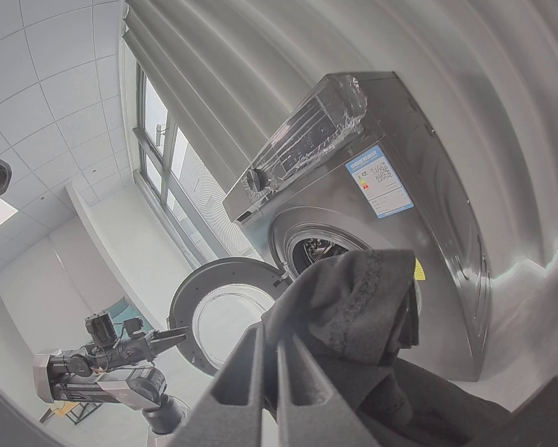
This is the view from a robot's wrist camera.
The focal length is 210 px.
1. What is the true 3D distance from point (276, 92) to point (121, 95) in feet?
about 7.8 feet
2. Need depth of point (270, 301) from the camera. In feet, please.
about 2.2 feet
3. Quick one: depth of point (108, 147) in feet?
about 7.9 feet
